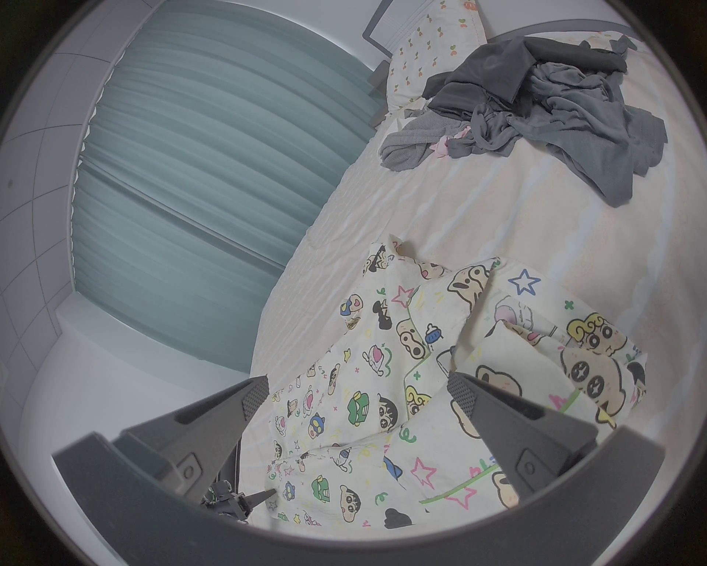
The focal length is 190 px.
- point (222,220) distance to camera: 1237 mm.
- sensor-to-point (223,226) distance: 1261 mm.
- point (484,360) z-depth: 110 mm.
- front-most of point (384,210), point (359,352): Point (359,352).
- point (243,165) depth (from camera): 1092 mm.
- point (234,183) depth (from camera): 1134 mm.
